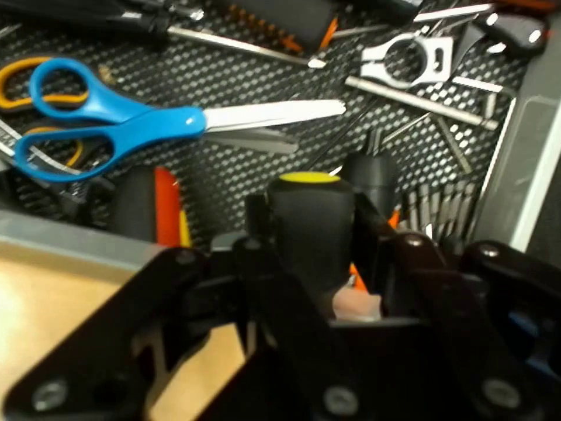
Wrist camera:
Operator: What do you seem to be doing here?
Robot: Picking up or placing a tool
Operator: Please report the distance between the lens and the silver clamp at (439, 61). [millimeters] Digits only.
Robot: 296
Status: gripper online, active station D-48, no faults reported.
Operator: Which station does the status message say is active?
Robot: D-48
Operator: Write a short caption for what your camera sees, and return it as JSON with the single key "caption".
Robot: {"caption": "A gripper reaching into a drawer of assorted hand tools"}
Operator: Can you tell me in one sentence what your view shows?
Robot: A black gripper is over a tray with a dark textured liner that holds blue-handled scissors, metal parts and various hand tools, with a light wooden surface beside it.
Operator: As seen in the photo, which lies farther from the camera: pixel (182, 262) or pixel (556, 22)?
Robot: pixel (556, 22)
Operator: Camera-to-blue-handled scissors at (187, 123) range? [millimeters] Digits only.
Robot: 294
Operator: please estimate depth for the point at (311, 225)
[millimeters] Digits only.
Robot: 159
